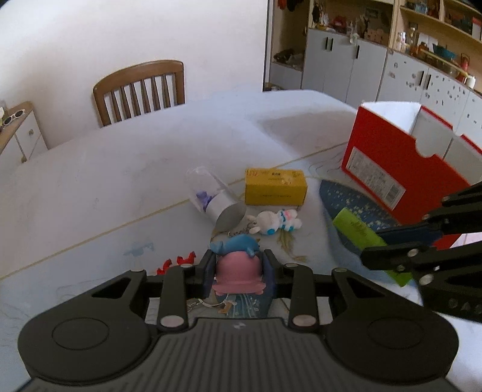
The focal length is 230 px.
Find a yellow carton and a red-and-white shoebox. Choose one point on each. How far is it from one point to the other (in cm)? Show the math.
Yellow carton: pixel (268, 187), depth: about 24.4 cm
Red-and-white shoebox: pixel (404, 154), depth: about 21.3 cm
Difference in the image plane: about 17.1 cm
Depth difference = 24.4 - 21.3 = 3.1 cm
Distance = sqrt(difference in the image plane^2 + depth difference^2) = sqrt(17.1^2 + 3.1^2) = 17.4 cm
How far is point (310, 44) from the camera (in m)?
1.955
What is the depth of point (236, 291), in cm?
13.5
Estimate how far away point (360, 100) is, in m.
1.798
